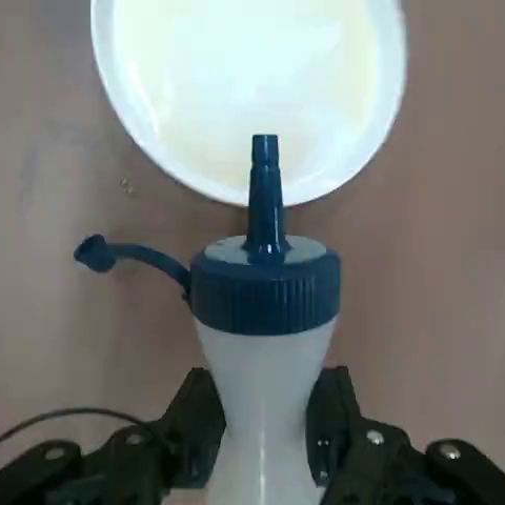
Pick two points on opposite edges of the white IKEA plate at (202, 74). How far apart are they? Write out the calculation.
Actual span ≈ 17.4 cm
Opposite edges: (112, 103), (399, 103)
Span in pixels = 399 - 112 = 287 px
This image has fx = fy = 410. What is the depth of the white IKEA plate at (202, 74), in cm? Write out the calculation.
Depth = focal length × actual span / span in pixels = 410 × 17.4 / 287 = 24.9 cm
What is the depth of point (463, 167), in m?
0.315
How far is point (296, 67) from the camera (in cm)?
25.9
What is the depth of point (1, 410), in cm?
23.5
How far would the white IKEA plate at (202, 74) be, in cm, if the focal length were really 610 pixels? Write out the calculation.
Depth = focal length × actual span / span in pixels = 610 × 17.4 / 287 = 37.0 cm
